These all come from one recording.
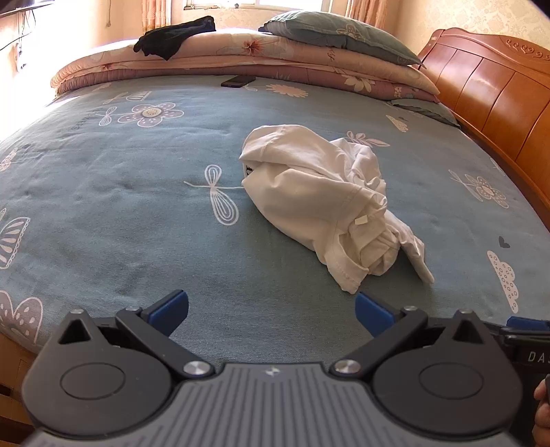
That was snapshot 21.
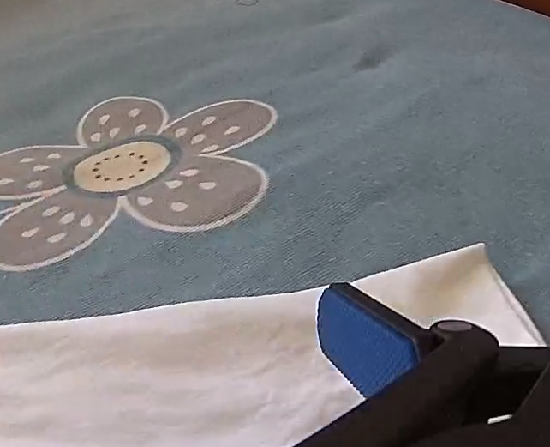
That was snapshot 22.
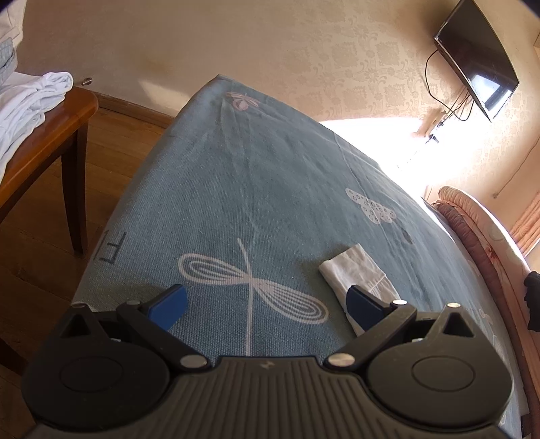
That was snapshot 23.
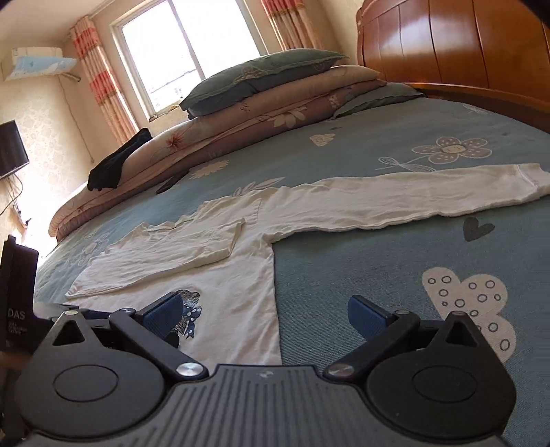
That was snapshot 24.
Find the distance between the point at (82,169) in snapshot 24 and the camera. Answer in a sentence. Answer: The point at (82,169) in snapshot 24 is at a depth of 2086 mm.
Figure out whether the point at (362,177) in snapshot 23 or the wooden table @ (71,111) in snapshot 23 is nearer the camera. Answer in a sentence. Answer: Of the two, the wooden table @ (71,111) in snapshot 23 and the point at (362,177) in snapshot 23, the one nearest the camera is the wooden table @ (71,111) in snapshot 23.
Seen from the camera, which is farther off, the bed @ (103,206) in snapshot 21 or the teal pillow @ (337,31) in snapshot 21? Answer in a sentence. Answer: Of the pair the bed @ (103,206) in snapshot 21 and the teal pillow @ (337,31) in snapshot 21, the one farther out is the teal pillow.
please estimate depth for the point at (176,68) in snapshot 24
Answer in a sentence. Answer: The point at (176,68) in snapshot 24 lies at roughly 2191 mm from the camera.
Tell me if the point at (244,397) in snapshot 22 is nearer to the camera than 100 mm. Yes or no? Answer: No
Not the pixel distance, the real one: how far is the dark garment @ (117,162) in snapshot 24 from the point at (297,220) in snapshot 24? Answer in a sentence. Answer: The distance separating the dark garment @ (117,162) in snapshot 24 and the point at (297,220) in snapshot 24 is roughly 1026 mm.
